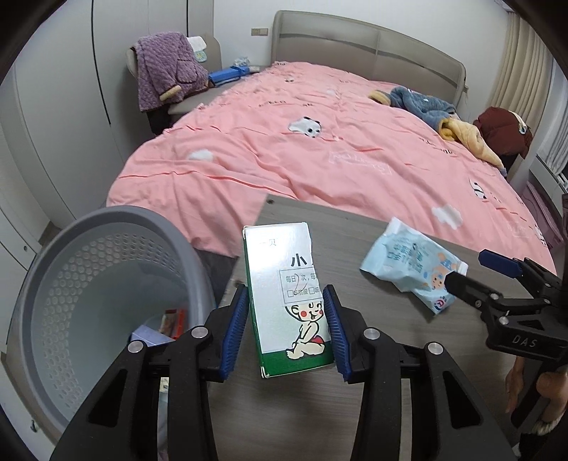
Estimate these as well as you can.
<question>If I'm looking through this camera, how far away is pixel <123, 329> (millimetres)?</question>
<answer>Around 296 mm.</answer>
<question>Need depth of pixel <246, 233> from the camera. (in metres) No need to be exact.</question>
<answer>Pixel <246, 233> sits about 0.11 m away.</answer>
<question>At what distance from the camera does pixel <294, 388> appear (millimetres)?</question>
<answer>Approximately 138 mm.</answer>
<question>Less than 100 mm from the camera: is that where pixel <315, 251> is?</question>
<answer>No</answer>
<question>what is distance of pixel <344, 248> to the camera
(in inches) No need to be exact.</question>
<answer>Depth: 9 in.</answer>
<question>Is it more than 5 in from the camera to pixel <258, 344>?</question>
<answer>No</answer>
